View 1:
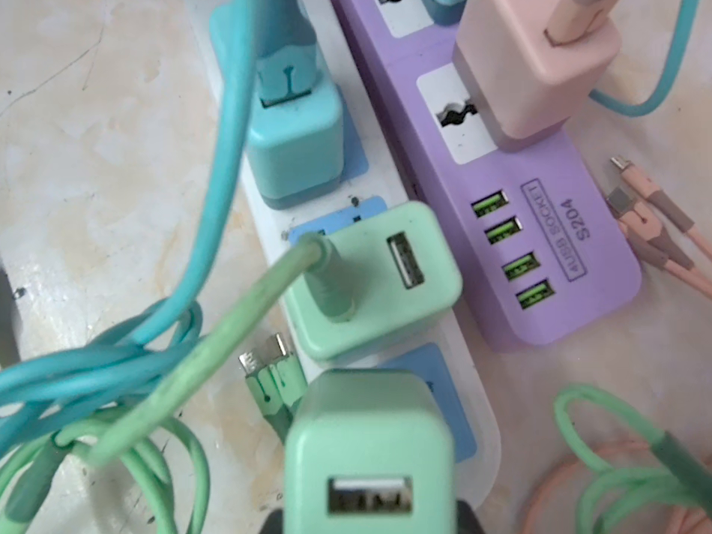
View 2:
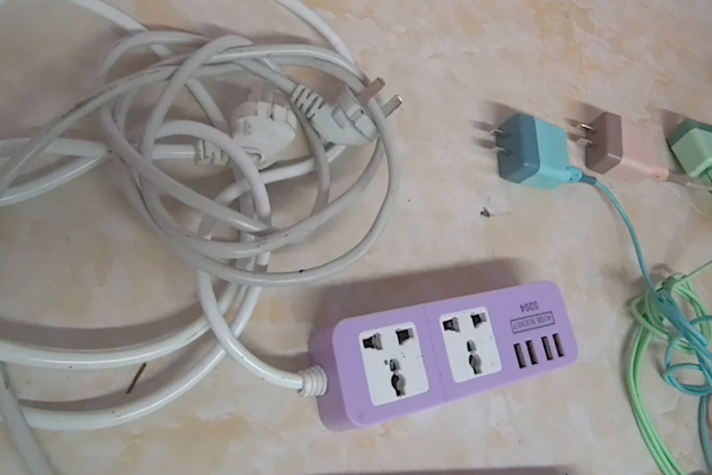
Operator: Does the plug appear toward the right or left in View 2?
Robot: right
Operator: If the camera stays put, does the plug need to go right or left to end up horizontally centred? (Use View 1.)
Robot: left
